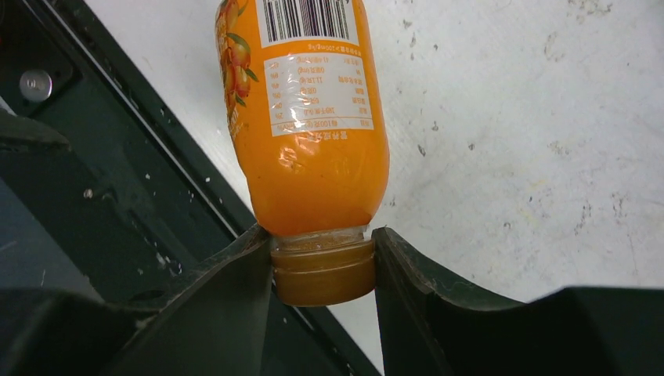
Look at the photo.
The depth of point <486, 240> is 307 millimeters.
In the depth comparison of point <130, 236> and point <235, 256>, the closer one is point <235, 256>.
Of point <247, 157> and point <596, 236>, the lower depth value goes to point <247, 157>.
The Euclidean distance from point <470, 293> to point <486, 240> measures 262 millimeters.
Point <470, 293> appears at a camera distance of 72 millimeters.
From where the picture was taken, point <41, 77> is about 308 millimeters away.
